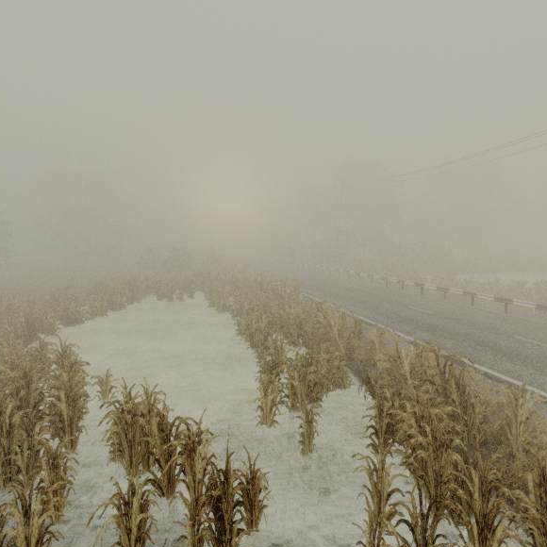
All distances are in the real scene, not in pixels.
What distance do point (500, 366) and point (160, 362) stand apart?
12944 millimetres

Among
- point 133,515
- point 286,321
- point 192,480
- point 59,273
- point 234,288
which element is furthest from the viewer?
point 59,273

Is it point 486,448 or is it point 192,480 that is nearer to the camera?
point 192,480

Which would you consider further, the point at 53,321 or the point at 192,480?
the point at 53,321

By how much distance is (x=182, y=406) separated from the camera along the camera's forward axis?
9.60 metres

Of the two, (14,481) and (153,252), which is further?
(153,252)

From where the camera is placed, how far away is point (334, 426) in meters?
8.20

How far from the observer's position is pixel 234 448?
7409 mm

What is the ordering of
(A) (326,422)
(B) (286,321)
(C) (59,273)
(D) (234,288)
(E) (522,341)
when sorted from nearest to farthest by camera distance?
(A) (326,422), (E) (522,341), (B) (286,321), (D) (234,288), (C) (59,273)

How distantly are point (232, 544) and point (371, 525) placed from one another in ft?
5.95

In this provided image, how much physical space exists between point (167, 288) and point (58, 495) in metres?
21.1

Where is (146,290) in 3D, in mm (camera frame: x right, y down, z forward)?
(-10734, 1491, 25783)

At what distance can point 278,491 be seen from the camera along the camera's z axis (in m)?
6.00

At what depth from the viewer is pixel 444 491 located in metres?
5.09

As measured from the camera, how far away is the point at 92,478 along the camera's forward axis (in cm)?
652

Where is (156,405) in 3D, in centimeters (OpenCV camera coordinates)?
(-249, 280, 648)

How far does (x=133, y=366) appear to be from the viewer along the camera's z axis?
1316 cm

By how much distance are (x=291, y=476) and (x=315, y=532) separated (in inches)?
52.1
